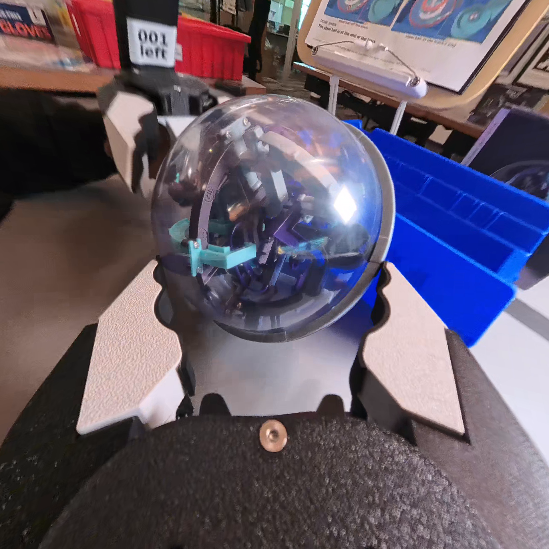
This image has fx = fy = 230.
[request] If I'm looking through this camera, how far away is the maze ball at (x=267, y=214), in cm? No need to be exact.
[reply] Its depth is about 11 centimeters.
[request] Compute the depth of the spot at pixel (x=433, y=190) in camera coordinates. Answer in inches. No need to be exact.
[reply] 13 inches.
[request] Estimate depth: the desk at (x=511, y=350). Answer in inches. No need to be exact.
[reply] 9 inches.
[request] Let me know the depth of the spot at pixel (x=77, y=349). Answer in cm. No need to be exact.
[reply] Roughly 7 centimeters from the viewpoint.
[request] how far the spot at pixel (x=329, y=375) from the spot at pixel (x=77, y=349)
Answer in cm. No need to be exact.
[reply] Around 17 centimeters.
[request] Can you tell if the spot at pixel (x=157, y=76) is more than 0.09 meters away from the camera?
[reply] yes
